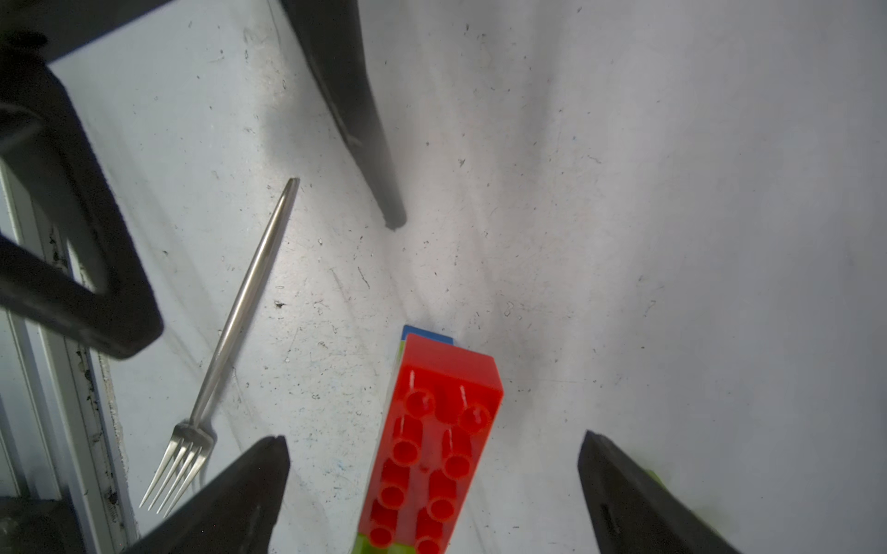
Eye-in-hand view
Is the metal fork less than 10 centimetres away from the gripper tips or not? Yes or no?
No.
How distant is the red lego brick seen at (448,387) from the gripper fingertips? Use a full sentence.
The Euclidean distance from the gripper fingertips to the red lego brick is 2 centimetres.
